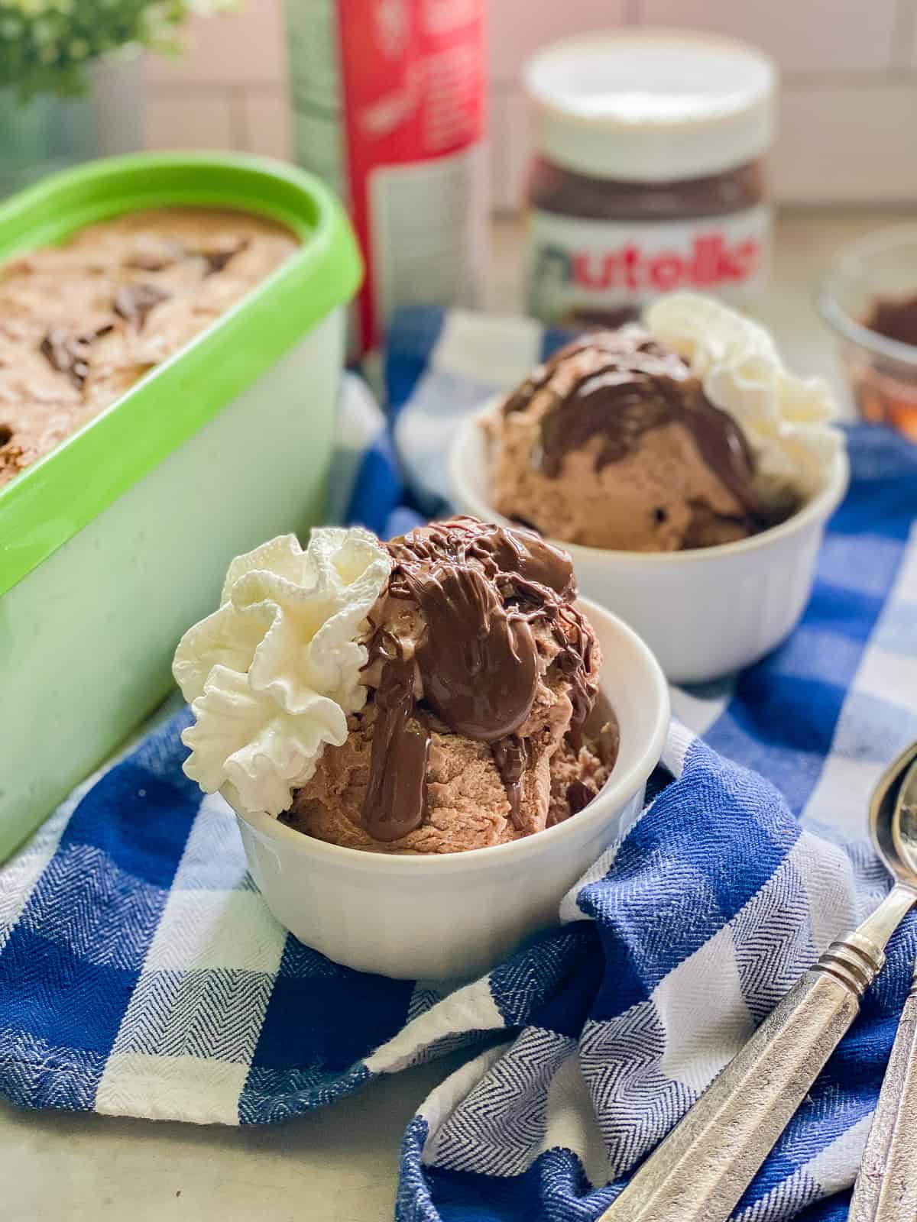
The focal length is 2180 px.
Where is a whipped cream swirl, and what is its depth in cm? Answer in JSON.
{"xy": [280, 664], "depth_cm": 42.6}
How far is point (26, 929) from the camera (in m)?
0.450
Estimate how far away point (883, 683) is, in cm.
53.0
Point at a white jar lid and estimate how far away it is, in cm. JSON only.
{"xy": [652, 105], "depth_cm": 64.7}
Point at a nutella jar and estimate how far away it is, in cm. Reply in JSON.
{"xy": [646, 172], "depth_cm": 62.2}
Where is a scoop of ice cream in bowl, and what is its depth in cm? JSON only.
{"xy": [419, 737], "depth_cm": 42.6}
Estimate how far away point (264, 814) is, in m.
0.426
